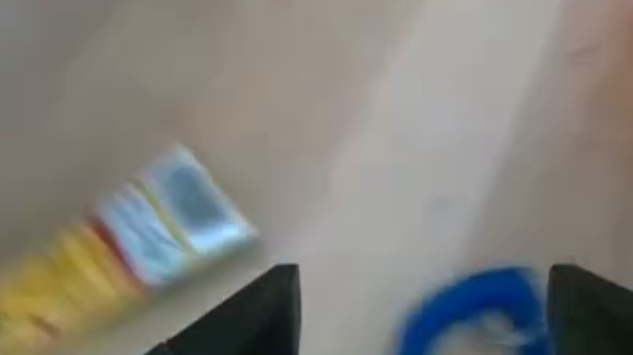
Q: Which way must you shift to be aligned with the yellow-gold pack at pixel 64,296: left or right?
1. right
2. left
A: 2
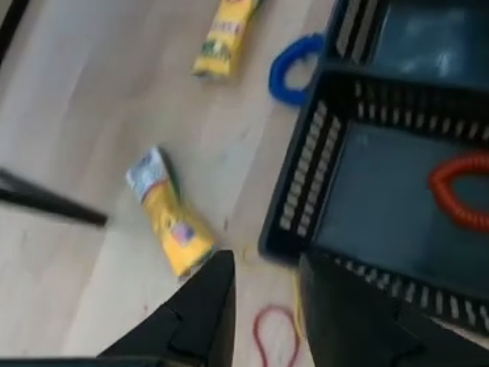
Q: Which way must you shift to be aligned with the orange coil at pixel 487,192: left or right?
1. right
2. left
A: 1
